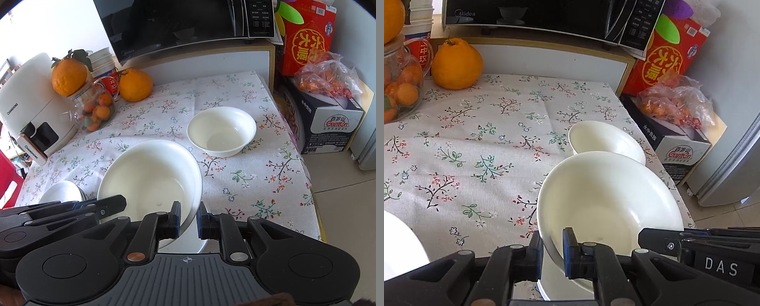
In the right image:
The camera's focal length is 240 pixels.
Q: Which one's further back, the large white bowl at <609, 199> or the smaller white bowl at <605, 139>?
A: The smaller white bowl.
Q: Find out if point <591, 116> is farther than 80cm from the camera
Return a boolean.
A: False
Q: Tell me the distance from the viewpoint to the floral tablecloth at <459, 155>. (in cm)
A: About 28.9cm.
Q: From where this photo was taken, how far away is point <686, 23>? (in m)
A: About 0.599m.
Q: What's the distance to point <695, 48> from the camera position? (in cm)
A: About 67.7cm.
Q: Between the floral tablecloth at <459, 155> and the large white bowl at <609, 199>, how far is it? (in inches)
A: About 8.1in.
